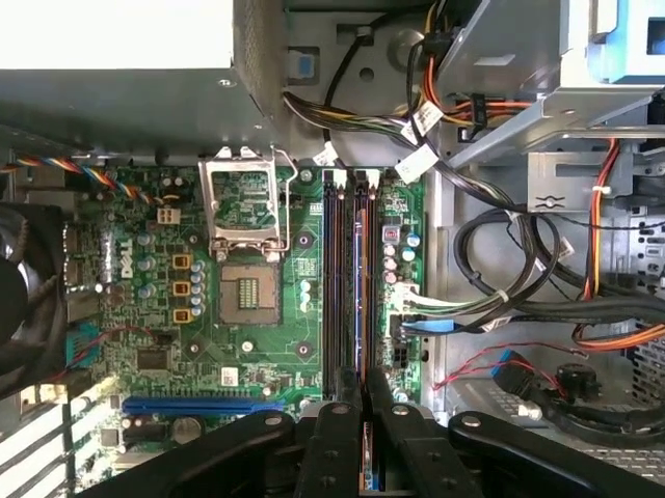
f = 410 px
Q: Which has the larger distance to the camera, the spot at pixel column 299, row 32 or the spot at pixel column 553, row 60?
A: spot at pixel column 299, row 32
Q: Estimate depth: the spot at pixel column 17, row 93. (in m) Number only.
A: 0.157
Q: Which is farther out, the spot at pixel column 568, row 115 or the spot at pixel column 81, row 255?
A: spot at pixel column 81, row 255
